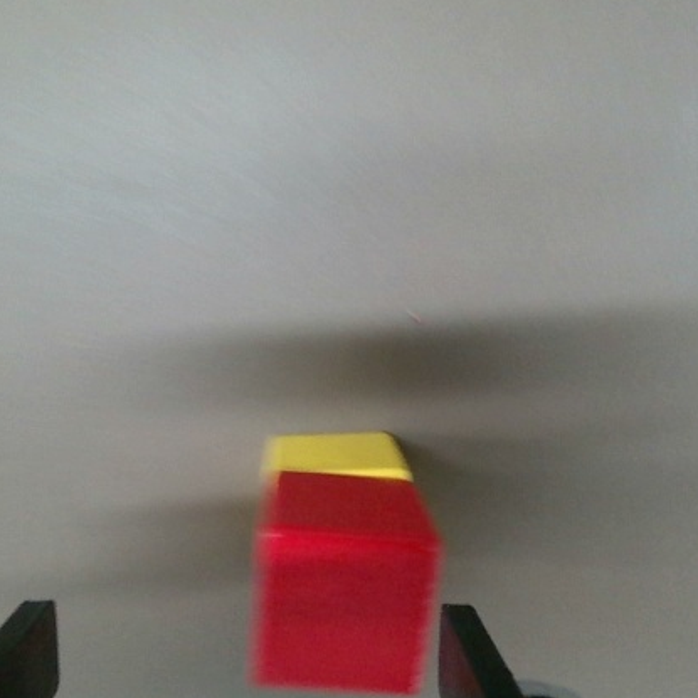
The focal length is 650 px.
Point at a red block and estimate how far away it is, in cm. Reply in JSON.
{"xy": [347, 545], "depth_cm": 17.4}
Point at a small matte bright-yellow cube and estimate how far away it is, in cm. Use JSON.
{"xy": [347, 453], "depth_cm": 24.8}
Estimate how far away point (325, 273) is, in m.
0.26
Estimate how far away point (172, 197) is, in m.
0.25
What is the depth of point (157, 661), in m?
0.29
